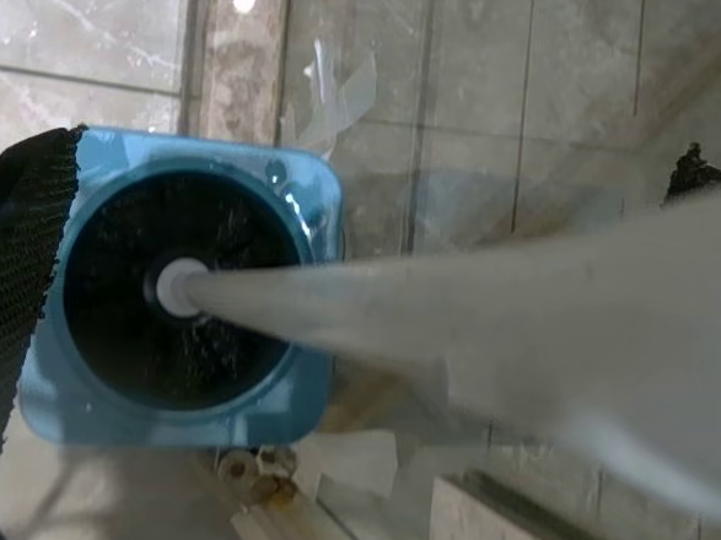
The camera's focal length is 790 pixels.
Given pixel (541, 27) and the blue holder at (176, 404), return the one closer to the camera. The blue holder at (176, 404).
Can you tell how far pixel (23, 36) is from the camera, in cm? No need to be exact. 39cm.
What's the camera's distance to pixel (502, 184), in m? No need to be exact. 0.49m.
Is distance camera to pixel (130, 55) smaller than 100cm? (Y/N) Y.
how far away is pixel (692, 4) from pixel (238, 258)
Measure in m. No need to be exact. 0.42m.
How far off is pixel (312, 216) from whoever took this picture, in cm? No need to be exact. 27cm.
